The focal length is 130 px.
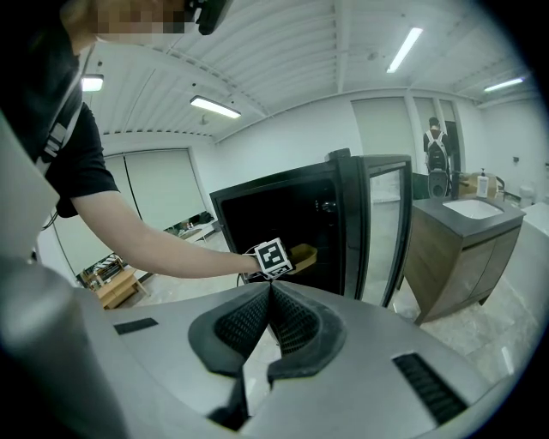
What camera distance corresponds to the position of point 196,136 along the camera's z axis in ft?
10.24

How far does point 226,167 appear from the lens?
154.82 inches

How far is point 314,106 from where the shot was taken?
2657 millimetres

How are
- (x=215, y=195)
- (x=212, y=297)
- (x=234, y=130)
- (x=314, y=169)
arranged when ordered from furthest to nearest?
1. (x=234, y=130)
2. (x=215, y=195)
3. (x=314, y=169)
4. (x=212, y=297)

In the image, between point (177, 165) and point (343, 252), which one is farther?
point (177, 165)

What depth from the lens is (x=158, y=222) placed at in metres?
2.42

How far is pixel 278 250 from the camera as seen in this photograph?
30.7cm

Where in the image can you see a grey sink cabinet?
(463, 240)

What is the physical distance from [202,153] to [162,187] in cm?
154.9

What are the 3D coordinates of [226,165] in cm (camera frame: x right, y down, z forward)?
(-154.7, -166.8, 391.0)

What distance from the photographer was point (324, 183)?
27.6cm

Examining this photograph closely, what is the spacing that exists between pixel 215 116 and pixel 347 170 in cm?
376.2

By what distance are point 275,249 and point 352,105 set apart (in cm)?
407.4

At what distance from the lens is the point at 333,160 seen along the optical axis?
0.21m

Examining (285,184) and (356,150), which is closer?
(285,184)

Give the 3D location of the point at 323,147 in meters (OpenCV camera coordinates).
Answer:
(1.255, -1.789, 2.949)

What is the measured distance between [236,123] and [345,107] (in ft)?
9.99

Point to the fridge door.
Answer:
(381, 227)

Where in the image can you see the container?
(303, 255)

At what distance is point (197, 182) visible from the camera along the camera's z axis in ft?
11.22
